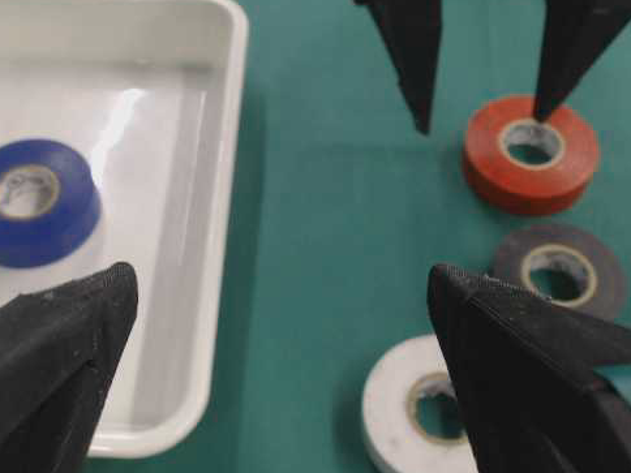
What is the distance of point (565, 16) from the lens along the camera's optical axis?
0.337 metres

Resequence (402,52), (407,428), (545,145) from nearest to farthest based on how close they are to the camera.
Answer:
(402,52) < (407,428) < (545,145)

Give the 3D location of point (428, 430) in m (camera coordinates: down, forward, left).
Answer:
(0.094, 0.401, -0.054)

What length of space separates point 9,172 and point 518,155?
11.58 inches

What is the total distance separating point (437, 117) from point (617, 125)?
0.109 meters

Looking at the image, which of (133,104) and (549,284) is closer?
(549,284)

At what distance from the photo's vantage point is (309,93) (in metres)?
0.525

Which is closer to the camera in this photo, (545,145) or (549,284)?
(549,284)

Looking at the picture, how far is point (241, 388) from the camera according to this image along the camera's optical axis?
0.413 meters

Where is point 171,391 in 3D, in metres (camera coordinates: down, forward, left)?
(0.078, 0.411, 0.072)

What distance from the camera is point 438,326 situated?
0.162m

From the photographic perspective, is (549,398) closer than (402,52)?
Yes

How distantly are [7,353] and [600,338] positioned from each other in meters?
0.080

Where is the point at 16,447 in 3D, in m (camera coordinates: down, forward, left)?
(0.034, 0.128, 0.047)

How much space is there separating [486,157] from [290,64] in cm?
14.6

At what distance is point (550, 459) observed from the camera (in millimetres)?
129

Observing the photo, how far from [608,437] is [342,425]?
318mm

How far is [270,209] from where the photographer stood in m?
0.475

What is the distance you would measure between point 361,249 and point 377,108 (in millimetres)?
105

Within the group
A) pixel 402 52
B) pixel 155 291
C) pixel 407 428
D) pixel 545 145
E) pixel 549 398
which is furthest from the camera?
pixel 545 145

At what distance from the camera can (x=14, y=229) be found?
0.434 metres

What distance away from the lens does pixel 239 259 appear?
0.455m

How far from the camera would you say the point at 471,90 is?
0.530 m
